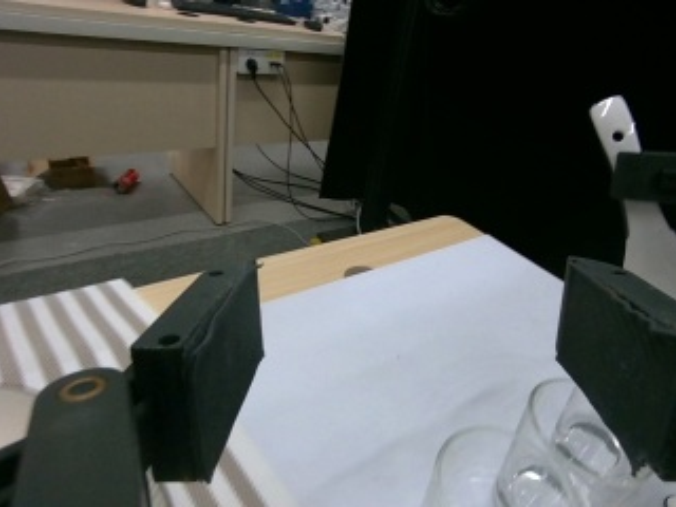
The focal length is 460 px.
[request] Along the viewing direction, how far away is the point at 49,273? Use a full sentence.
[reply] The point at 49,273 is at a depth of 1490 mm.
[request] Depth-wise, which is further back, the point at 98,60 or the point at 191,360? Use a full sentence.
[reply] In terms of distance to the camera, between the point at 98,60 and the point at 191,360 the larger belongs to the point at 98,60.
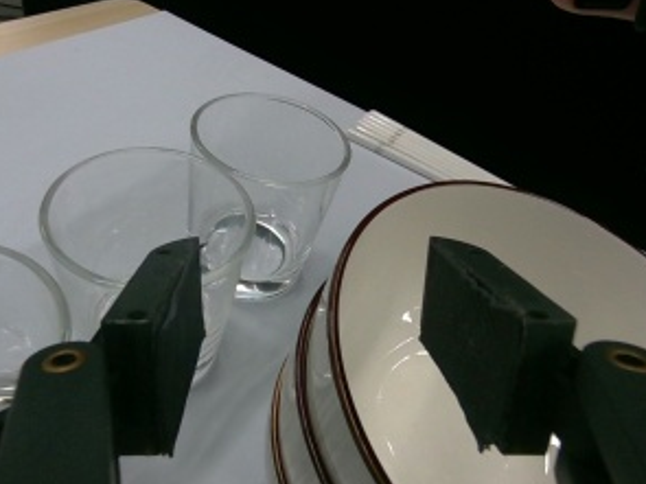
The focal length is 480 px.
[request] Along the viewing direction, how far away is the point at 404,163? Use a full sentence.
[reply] The point at 404,163 is at a depth of 386 mm.
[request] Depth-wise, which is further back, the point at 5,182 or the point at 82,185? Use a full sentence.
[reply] In terms of distance to the camera, between the point at 5,182 and the point at 82,185 the larger belongs to the point at 5,182.
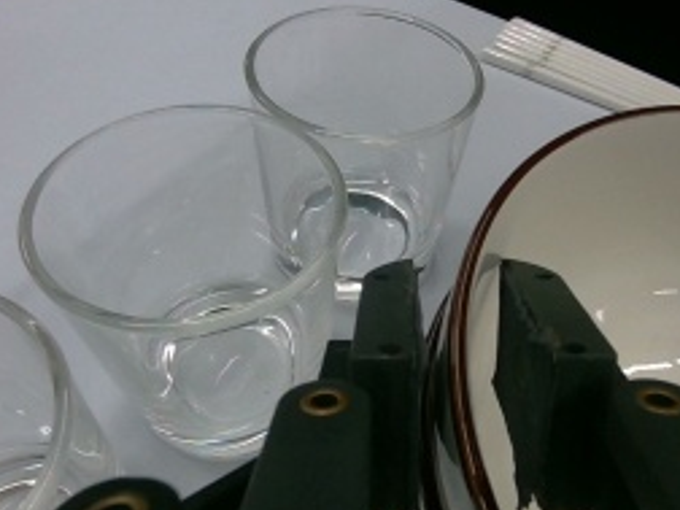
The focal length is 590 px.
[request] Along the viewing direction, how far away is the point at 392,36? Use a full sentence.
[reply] The point at 392,36 is at a depth of 209 mm.
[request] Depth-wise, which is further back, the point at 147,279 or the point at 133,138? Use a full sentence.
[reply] In terms of distance to the camera, between the point at 147,279 and the point at 133,138 the larger belongs to the point at 147,279.
